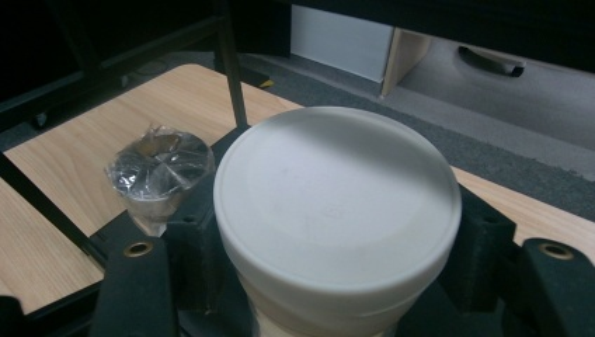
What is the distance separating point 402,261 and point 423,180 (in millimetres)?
25

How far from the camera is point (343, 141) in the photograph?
0.285ft

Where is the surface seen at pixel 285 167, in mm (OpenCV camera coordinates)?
(-3, 0, 79)

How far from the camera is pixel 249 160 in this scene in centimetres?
8.1

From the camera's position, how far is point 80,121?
43.0 cm

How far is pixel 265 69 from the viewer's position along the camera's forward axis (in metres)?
1.884

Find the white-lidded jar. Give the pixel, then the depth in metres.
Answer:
[337,204], 0.071 metres

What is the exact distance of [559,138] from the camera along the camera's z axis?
136.6 cm

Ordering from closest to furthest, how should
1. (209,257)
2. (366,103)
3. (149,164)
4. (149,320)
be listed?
(149,320) → (209,257) → (149,164) → (366,103)

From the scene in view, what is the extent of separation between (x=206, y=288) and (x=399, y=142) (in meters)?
0.064

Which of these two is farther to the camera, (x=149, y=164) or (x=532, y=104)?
(x=532, y=104)

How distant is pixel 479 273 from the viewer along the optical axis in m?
0.073

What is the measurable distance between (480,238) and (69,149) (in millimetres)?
460

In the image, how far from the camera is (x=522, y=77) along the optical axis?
1751 millimetres

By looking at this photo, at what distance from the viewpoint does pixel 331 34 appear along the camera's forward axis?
1656mm

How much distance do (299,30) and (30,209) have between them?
1.706 meters

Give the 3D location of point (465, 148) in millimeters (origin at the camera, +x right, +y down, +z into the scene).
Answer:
(742, -91, 1343)

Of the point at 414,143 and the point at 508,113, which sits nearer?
the point at 414,143
